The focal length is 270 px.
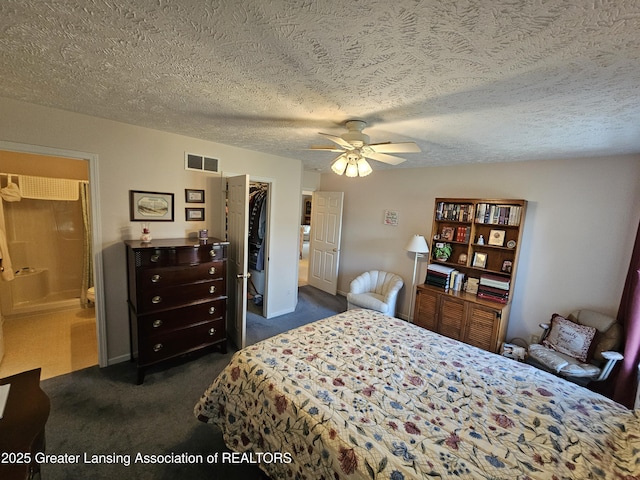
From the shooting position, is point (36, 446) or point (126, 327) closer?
point (36, 446)

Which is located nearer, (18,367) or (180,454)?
(180,454)

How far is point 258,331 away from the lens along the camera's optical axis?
3549 mm

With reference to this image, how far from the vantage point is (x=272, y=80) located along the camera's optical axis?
142cm

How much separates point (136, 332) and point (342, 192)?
3.66 metres

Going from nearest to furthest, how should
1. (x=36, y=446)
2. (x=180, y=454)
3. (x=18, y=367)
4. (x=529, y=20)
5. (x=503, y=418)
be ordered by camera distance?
(x=529, y=20) < (x=36, y=446) < (x=503, y=418) < (x=180, y=454) < (x=18, y=367)

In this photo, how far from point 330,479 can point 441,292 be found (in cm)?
273

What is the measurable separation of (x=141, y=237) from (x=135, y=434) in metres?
1.68

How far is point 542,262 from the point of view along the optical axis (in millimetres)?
3045

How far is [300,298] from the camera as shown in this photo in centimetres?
487

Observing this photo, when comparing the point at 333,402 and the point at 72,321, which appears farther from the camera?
the point at 72,321

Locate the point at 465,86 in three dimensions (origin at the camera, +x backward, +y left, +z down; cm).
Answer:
(-138, -75, -79)

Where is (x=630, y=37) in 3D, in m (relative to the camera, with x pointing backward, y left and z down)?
(-0.94, -1.09, -0.71)

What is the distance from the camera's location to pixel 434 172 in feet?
12.6

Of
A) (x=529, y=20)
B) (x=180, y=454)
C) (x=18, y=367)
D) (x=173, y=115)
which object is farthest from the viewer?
(x=18, y=367)

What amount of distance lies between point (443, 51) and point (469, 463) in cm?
172

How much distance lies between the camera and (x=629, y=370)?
7.50 feet

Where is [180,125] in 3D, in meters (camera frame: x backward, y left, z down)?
(-2.45, 1.28, -1.05)

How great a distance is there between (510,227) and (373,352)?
2452 millimetres

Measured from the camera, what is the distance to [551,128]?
1922 mm

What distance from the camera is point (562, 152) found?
8.53ft

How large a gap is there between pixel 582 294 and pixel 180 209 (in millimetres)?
4384

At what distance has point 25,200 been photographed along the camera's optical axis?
3.65 m
